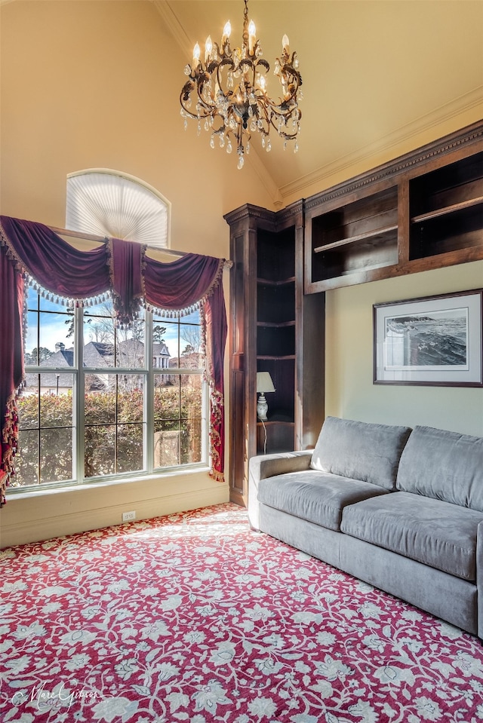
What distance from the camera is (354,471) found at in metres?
3.62

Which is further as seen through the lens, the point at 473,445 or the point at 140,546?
the point at 140,546

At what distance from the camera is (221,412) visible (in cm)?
452

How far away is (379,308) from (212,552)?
8.25ft

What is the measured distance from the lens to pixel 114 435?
13.4 feet

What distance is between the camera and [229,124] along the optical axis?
2.44 meters

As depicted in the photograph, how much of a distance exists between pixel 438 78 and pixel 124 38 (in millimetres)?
2762

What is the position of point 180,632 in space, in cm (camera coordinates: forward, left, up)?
(235, 32, -144)

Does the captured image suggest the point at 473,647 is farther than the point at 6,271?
No

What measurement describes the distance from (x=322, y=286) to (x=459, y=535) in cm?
242

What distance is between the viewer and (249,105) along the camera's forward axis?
2.30 meters

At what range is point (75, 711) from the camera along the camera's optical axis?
5.97 ft

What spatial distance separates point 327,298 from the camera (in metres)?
4.52

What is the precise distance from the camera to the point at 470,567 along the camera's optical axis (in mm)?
2301

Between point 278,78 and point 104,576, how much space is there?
176 inches

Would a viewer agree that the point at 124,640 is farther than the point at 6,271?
No

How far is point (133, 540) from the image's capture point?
3.62m

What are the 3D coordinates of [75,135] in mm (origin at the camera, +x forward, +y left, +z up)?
(3787, 1421, 1942)

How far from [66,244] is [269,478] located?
258 cm

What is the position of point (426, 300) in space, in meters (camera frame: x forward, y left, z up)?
(3.62, -1.52, 0.50)

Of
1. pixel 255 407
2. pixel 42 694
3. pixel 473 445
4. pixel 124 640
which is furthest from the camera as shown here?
pixel 255 407

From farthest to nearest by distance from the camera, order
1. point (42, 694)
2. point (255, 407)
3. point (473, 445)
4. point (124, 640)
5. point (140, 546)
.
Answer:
point (255, 407) → point (140, 546) → point (473, 445) → point (124, 640) → point (42, 694)

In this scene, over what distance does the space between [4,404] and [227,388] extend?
2.14 m
